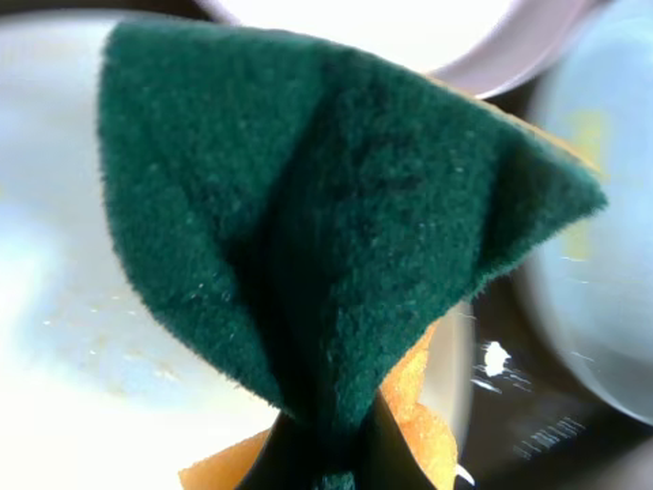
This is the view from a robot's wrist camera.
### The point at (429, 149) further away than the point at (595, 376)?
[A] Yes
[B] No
B

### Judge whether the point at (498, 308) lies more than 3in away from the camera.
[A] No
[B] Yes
B

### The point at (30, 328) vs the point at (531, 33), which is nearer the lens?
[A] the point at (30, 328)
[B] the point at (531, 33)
A

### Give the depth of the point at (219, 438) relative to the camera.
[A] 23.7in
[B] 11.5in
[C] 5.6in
C

